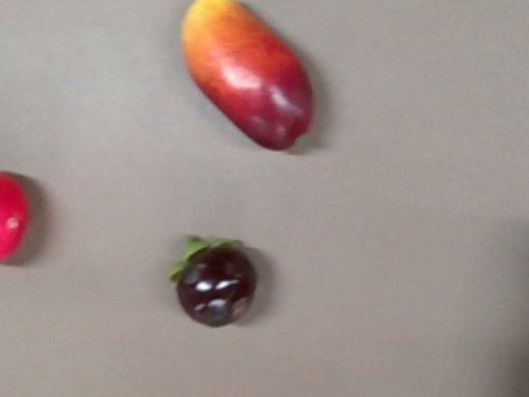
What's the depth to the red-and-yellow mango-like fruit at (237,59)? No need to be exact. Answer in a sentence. The red-and-yellow mango-like fruit at (237,59) has a depth from the camera of 0.49 m.
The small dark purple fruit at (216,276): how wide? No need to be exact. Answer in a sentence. In reality, the small dark purple fruit at (216,276) is 0.06 m wide.
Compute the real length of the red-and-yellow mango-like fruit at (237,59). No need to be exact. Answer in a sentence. The span of the red-and-yellow mango-like fruit at (237,59) along its longest direction is 0.12 m.
